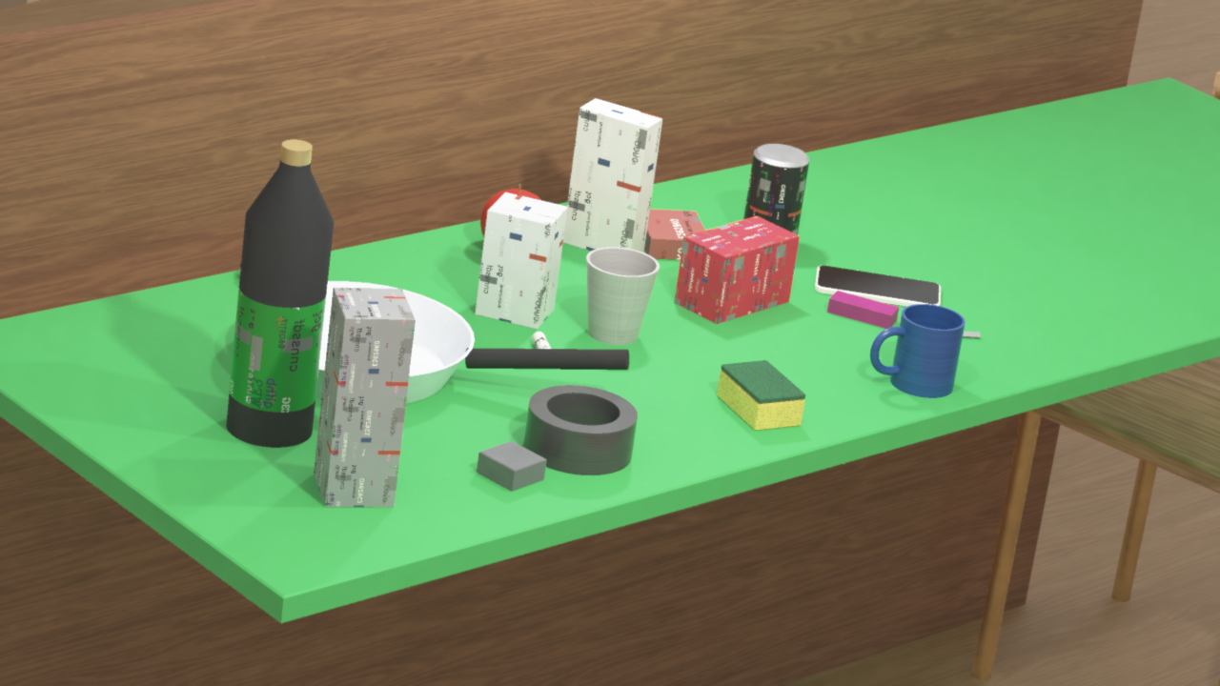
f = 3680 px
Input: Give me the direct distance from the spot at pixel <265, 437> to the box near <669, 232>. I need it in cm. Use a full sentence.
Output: The distance of the spot at pixel <265, 437> from the box near <669, 232> is about 76 centimeters.
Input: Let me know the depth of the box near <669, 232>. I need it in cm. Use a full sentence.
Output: By my estimate, the box near <669, 232> is 430 centimeters from the camera.
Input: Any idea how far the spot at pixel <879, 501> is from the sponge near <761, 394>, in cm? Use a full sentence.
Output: The direct distance between the spot at pixel <879, 501> and the sponge near <761, 394> works out to 133 centimeters.
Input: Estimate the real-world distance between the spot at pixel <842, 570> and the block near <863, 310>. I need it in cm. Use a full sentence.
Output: Between the spot at pixel <842, 570> and the block near <863, 310>, the distance is 107 centimeters.
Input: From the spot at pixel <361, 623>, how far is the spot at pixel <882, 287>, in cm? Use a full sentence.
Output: The distance from the spot at pixel <361, 623> to the spot at pixel <882, 287> is 81 centimeters.
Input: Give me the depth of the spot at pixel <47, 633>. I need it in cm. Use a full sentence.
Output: The distance between the lens and the spot at pixel <47, 633> is 424 centimeters.
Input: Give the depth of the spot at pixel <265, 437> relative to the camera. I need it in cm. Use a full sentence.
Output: The camera's distance to the spot at pixel <265, 437> comes out to 371 centimeters.
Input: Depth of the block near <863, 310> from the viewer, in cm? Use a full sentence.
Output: The image puts the block near <863, 310> at a depth of 419 centimeters.
